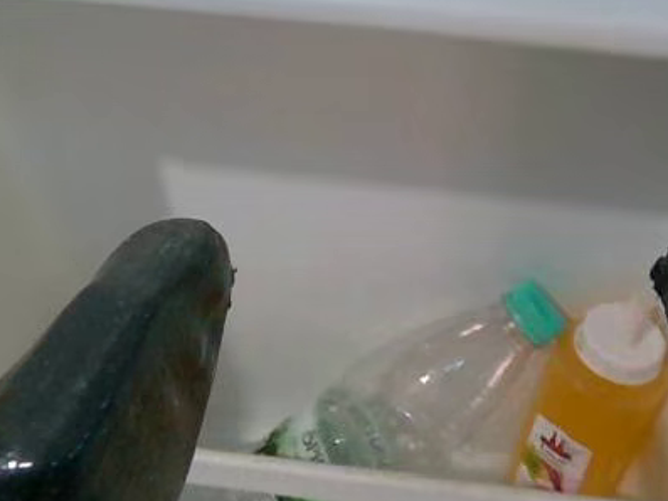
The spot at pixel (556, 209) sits 0.285 m from the camera.
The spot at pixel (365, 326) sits 0.346 m from the camera.
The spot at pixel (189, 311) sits 0.083 m from the camera.
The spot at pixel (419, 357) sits 0.341 m from the camera.
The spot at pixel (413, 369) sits 0.344 m from the camera.
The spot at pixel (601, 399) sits 0.285 m from the camera.
